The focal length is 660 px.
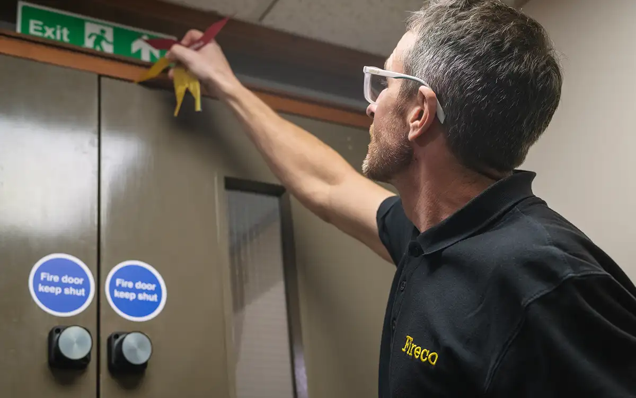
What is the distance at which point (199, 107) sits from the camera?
135 centimetres

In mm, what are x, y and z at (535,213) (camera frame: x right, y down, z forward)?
(277, 18, 840)

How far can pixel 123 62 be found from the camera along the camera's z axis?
134 cm

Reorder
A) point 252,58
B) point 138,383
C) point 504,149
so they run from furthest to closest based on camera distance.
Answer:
1. point 252,58
2. point 138,383
3. point 504,149

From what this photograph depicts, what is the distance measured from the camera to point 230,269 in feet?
4.43

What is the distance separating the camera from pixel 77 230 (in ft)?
3.83

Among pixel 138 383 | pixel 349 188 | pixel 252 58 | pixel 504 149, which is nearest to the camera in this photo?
pixel 504 149

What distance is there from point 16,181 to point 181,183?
300mm

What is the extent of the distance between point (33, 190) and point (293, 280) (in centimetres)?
53

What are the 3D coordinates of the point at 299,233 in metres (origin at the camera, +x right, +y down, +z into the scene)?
(-0.04, 0.07, 1.42)

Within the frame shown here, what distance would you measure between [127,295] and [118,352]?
0.36 ft

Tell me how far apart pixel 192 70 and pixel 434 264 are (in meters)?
0.72

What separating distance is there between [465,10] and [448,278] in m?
0.41

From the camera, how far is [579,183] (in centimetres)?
148

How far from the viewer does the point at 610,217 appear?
1396 millimetres

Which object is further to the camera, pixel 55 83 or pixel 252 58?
pixel 252 58

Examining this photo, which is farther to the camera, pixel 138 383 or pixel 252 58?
pixel 252 58

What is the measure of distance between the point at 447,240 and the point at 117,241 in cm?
62

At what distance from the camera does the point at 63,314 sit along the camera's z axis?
3.60 ft

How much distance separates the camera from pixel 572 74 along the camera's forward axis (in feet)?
5.10

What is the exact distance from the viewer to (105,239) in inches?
46.7

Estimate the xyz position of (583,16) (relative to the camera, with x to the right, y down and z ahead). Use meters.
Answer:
(0.62, -0.43, 1.55)

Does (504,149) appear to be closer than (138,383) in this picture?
Yes
